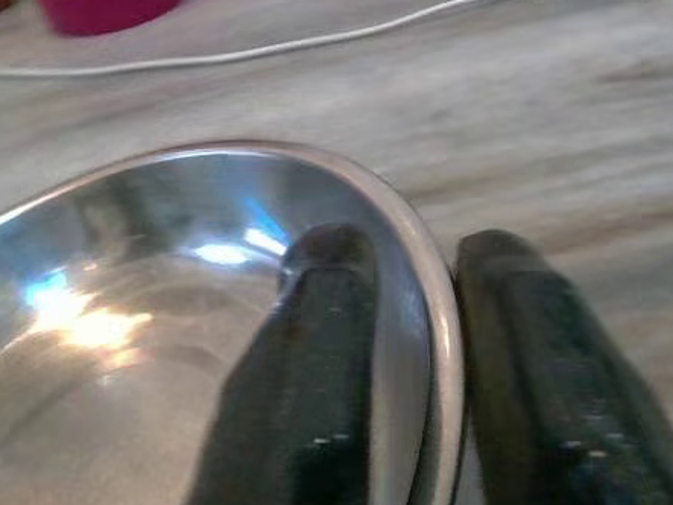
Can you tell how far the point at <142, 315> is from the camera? 0.166 meters
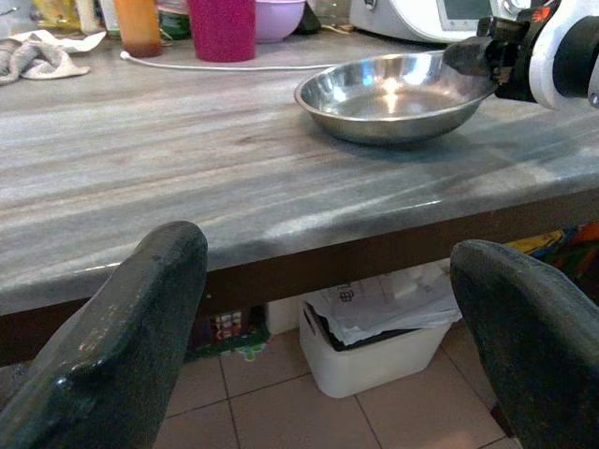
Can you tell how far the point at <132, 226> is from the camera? 0.204 meters
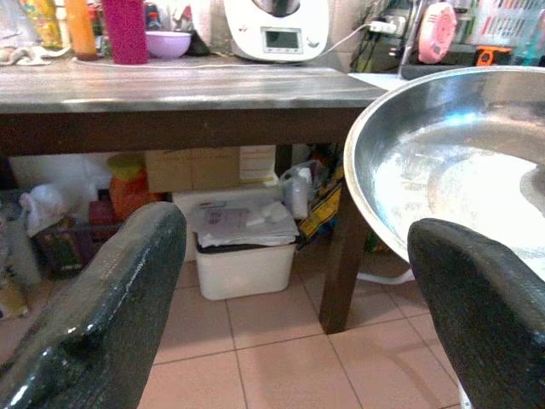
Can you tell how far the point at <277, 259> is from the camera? 1.050 meters
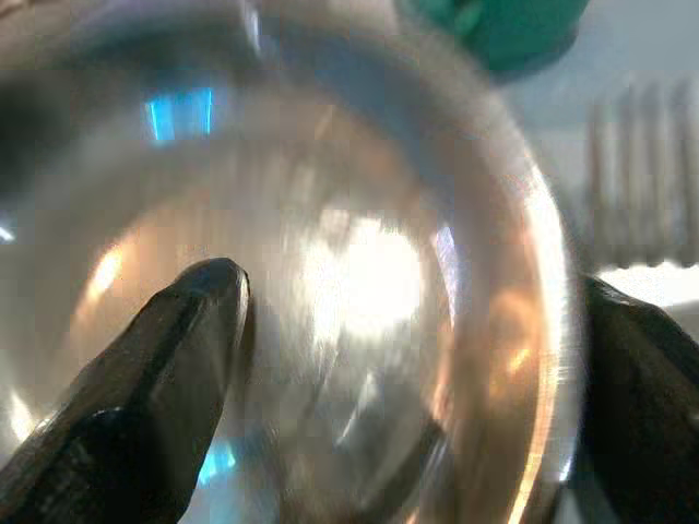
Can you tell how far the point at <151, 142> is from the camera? 0.130 meters
